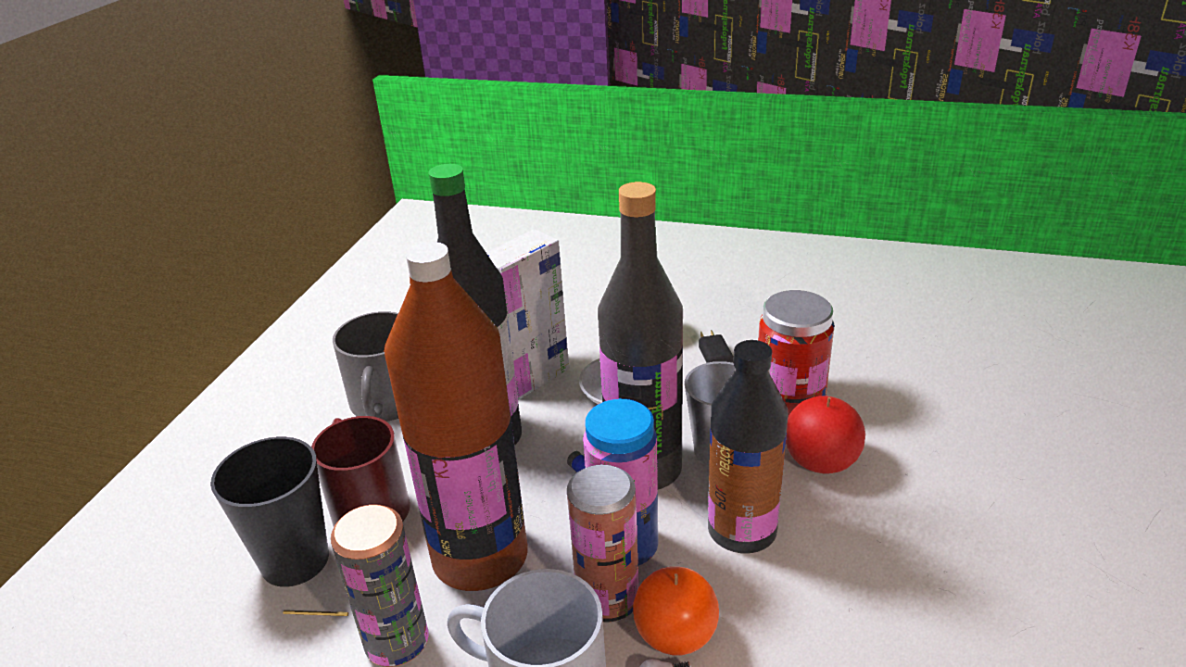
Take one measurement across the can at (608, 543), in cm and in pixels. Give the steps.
Physical size ≈ 5.0 cm
Edges: (572, 545), (637, 542)
Apparent size = √((637 − 572)² + (545 − 542)²) = 65 px
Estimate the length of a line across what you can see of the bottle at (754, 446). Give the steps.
Physical size ≈ 6.1 cm
Edges: (709, 445), (783, 448)
Apparent size = √((783 − 709)² + (448 − 445)²) = 74 px
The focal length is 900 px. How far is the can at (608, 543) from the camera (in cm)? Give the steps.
Distance from the camera = focal length × physical size ÷ apparent size = 900 × 5.0 ÷ 65 = 69.2 cm
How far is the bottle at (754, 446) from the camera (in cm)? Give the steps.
Distance from the camera = focal length × physical size ÷ apparent size = 900 × 6.1 ÷ 74 = 74.2 cm
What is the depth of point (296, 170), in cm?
336.5
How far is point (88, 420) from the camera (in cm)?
216.6
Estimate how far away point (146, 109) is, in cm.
402.8
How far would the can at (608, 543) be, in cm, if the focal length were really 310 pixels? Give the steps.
Distance from the camera = focal length × physical size ÷ apparent size = 310 × 5.0 ÷ 65 = 23.8 cm
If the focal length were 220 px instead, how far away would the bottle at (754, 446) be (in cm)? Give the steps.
Distance from the camera = focal length × physical size ÷ apparent size = 220 × 6.1 ÷ 74 = 18.1 cm
